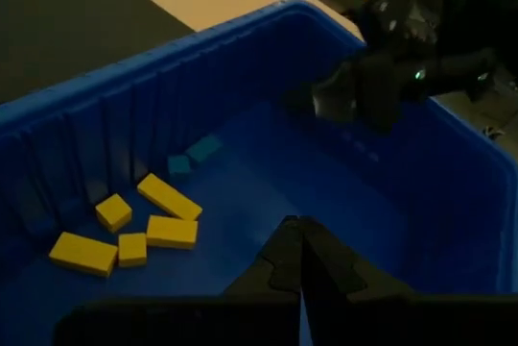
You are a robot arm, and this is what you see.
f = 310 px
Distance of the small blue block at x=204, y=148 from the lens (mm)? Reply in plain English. I'd estimate 485 mm.
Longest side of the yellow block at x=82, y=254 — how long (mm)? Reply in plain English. close to 62 mm
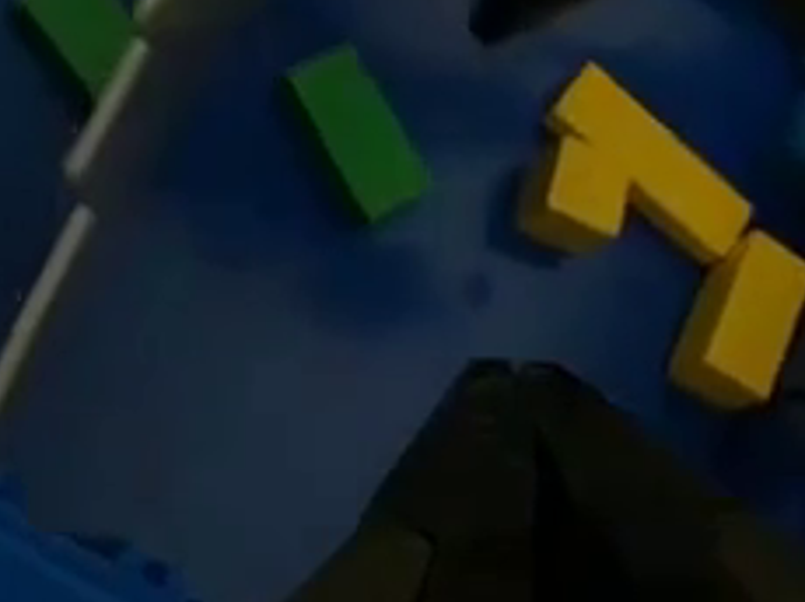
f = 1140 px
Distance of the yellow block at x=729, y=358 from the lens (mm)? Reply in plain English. I'd estimate 415 mm.
